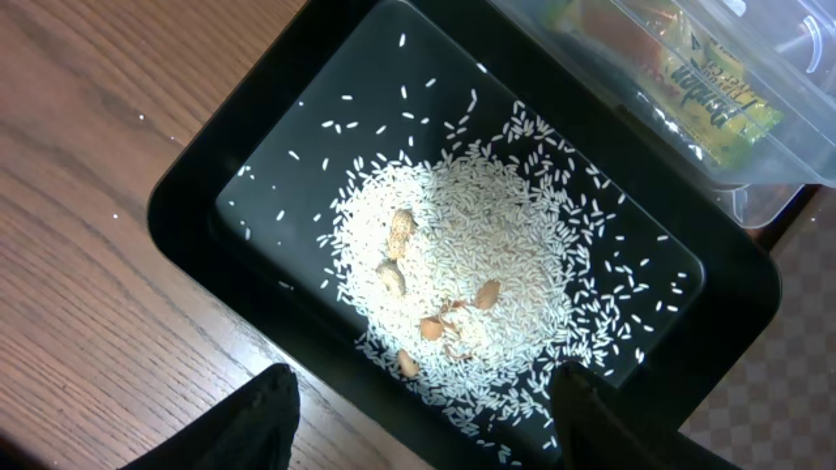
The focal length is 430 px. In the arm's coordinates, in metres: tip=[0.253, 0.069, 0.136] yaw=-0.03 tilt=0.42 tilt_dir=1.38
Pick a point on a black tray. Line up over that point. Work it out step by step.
Black tray: pixel (218, 236)
Going straight down, the gripper lands at: (401, 285)
Error right in the picture: about -0.101 m
Error up in the picture: about 0.027 m
Picture right, in the arm's axes = (cos(yaw), sin(yaw)) = (cos(-0.03), sin(-0.03)) = (1.000, -0.030)
Picture up, in the arm's axes = (-sin(yaw), cos(yaw)) = (0.030, 1.000)
Move = error right * picture right + error up * picture up = -0.101 * (1.000, -0.030) + 0.027 * (0.030, 1.000) = (-0.100, 0.030) m
Target = tip + move = (0.253, 0.069) + (-0.100, 0.030) = (0.153, 0.099) m
Length of the move = sqrt((-0.100)^2 + 0.030^2) = 0.104 m
Lined up already (within 0.02 m)? 0.104 >= 0.02, so no
